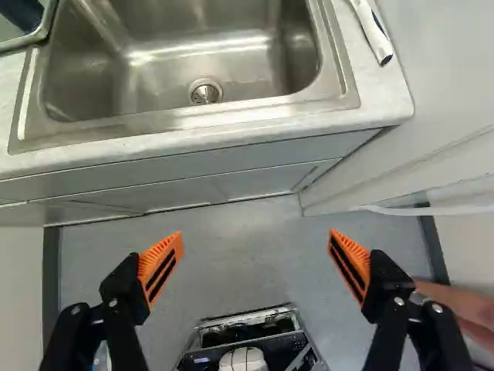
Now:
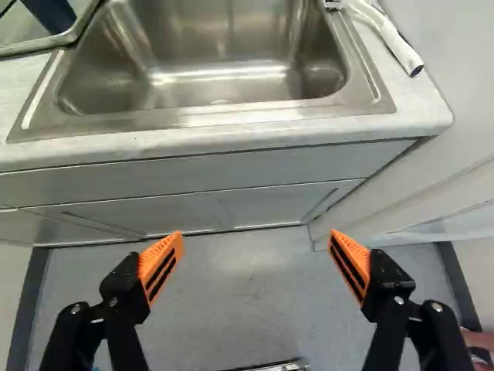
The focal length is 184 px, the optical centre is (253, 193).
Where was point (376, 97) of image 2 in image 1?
[343, 92]
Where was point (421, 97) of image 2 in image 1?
[387, 89]
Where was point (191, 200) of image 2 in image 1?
[184, 184]
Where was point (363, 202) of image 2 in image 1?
[341, 177]
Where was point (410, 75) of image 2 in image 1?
[380, 64]
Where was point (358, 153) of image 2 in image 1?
[330, 141]
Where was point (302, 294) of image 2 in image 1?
[293, 254]
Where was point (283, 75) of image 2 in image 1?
[265, 47]
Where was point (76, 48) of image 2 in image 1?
[49, 43]
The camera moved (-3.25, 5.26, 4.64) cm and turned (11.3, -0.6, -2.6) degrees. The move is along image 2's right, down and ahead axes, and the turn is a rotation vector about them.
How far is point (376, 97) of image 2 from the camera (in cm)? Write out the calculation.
In image 1: (343, 92)
Lens distortion: small
Corrected for the turn = (343, 92) rotated by (-11.3, 0.6, 2.6) degrees = (342, 139)
Parallax in y = 139 - 97 = 42 px
Pixels from centre = 139 - 193 = -54 px
Depth = (focal length * move down - pixels from centre * move ahead) / parallax = (184 * 5.26 - (-54) * 4.64) / 42 = (967.84 - (-250.56)) / 42 = 1218.4 / 42 = 29.0 cm
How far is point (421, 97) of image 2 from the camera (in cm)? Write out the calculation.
In image 1: (387, 89)
Lens distortion: small
Corrected for the turn = (387, 89) rotated by (-11.3, 0.6, 2.6) degrees = (382, 138)
Parallax in y = 138 - 97 = 41 px
Pixels from centre = 138 - 193 = -55 px
Depth = (focal length * move down - pixels from centre * move ahead) / parallax = (184 * 5.26 - (-55) * 4.64) / 41 = (967.84 - (-255.2)) / 41 = 1223.04 / 41 = 29.8 cm
